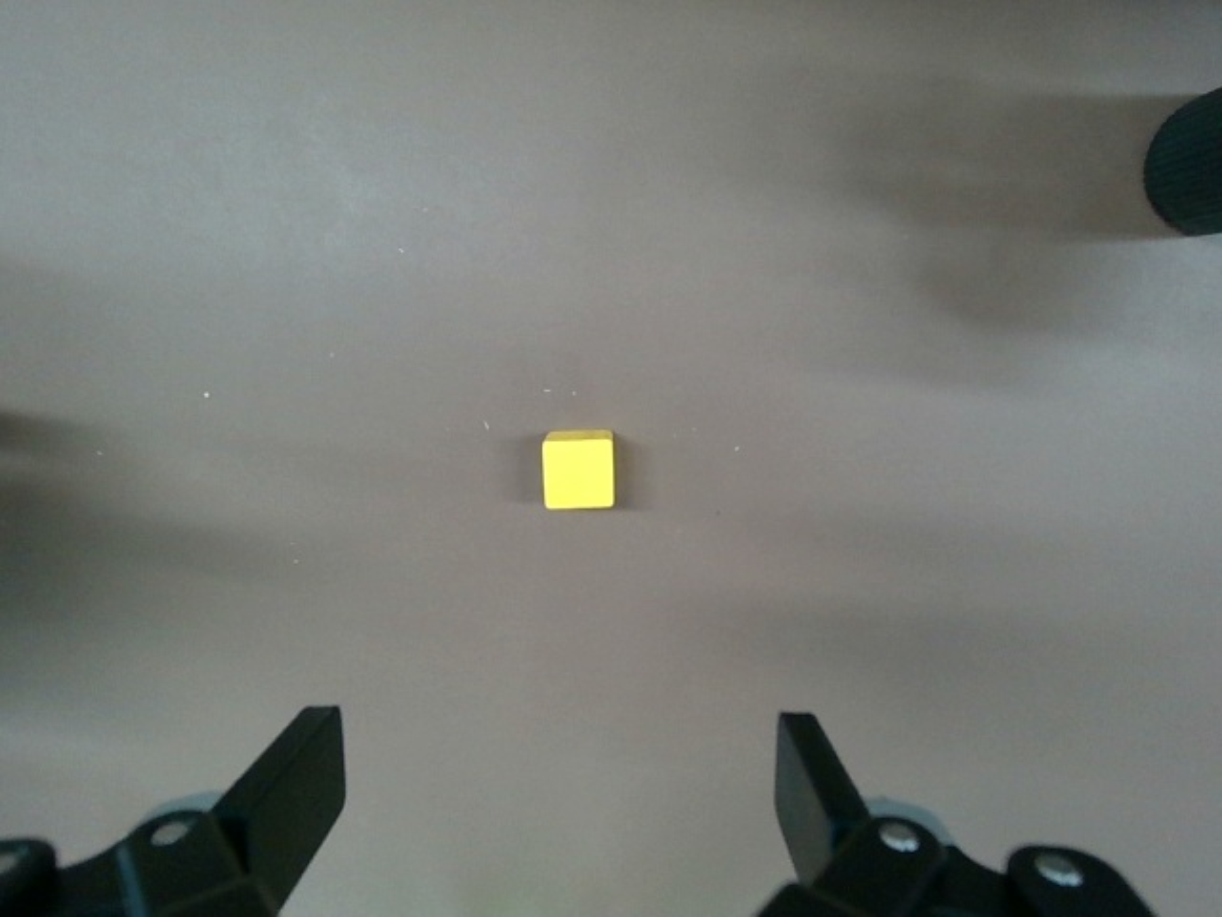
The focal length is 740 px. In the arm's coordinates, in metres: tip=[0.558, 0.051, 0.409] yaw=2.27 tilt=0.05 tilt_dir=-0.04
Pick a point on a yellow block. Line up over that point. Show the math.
Yellow block: at (579, 457)
Where the gripper would land: (613, 467)
Error right in the picture ≈ -0.024 m
Error up in the picture ≈ 0.007 m
Picture right, in the arm's axes = (cos(yaw), sin(yaw)) = (cos(2.27), sin(2.27)) = (-0.644, 0.765)
Picture up, in the arm's axes = (-sin(yaw), cos(yaw)) = (-0.765, -0.644)
Move = error right * picture right + error up * picture up = -0.024 * (-0.644, 0.765) + 0.007 * (-0.765, -0.644) = (0.010, -0.023) m
Goal = tip + move = (0.558, 0.051) + (0.010, -0.023) = (0.568, 0.028) m
Length of the move = sqrt(0.010^2 + (-0.023)^2) = 0.025 m
Lined up to begin with (within 0.02 m)? 0.025 >= 0.02, so no
